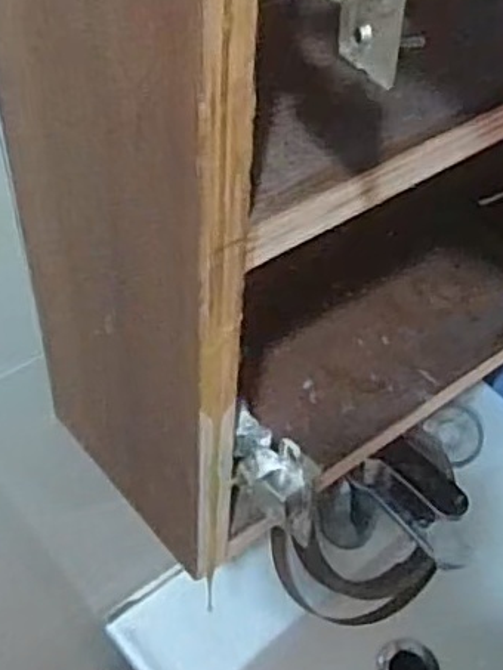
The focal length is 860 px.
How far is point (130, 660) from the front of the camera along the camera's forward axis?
2.357ft

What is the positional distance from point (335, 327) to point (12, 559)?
42.5 centimetres

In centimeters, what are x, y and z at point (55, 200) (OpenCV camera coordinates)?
(-8.3, -5.7, 37.3)

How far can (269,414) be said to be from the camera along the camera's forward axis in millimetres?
511

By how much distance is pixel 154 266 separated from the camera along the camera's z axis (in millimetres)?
326

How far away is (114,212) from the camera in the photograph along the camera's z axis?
334 mm

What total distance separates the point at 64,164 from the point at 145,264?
5.6cm

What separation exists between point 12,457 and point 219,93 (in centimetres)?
61.6

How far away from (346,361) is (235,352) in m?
0.212

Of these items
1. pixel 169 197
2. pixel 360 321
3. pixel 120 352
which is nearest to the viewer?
pixel 169 197

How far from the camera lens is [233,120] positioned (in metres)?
0.261

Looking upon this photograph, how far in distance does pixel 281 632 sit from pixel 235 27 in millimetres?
614

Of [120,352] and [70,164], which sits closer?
[70,164]

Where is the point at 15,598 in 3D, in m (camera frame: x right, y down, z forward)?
(-0.220, 0.247, 0.804)

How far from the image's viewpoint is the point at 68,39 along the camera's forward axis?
0.969ft

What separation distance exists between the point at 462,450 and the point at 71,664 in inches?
17.51

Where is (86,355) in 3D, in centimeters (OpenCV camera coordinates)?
(-8.1, 1.1, 43.1)

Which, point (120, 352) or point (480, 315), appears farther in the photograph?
point (480, 315)

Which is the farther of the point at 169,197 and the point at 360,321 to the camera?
the point at 360,321

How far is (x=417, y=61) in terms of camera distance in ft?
1.267

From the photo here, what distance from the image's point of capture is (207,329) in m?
0.320

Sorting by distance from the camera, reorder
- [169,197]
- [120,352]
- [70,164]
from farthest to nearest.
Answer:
[120,352] → [70,164] → [169,197]

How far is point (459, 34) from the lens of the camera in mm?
405
